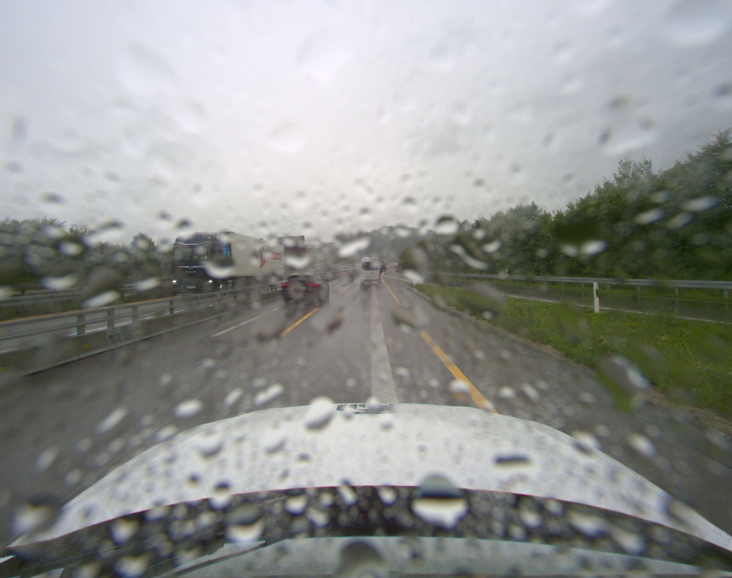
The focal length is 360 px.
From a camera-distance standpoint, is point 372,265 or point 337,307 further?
point 372,265

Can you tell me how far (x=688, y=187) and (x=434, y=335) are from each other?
20951mm

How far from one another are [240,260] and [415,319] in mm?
17109

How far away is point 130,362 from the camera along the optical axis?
7964mm

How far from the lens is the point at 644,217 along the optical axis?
22.1m

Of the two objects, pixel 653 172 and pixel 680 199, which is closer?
pixel 680 199

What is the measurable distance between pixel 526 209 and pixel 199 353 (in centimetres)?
5009

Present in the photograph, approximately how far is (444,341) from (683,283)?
15.9 meters

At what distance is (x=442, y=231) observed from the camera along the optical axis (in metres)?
73.1

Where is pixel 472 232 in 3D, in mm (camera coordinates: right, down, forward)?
(14196, -7470, 47724)

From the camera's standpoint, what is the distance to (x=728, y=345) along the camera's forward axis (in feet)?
23.2

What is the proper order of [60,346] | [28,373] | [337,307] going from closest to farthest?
[28,373] → [60,346] → [337,307]

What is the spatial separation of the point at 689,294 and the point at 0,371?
22.6 metres

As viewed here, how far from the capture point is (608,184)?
2777cm

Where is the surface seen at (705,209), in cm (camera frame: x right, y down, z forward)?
(1818, -426, 1933)

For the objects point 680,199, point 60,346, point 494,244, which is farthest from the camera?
point 494,244

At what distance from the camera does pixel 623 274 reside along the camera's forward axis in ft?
78.4

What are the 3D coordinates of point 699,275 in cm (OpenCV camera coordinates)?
(1771, -75, 1938)

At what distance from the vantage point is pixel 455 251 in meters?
57.2

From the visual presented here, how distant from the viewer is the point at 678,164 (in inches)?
816

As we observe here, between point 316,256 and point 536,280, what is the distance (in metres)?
25.1

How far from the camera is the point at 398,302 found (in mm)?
16554
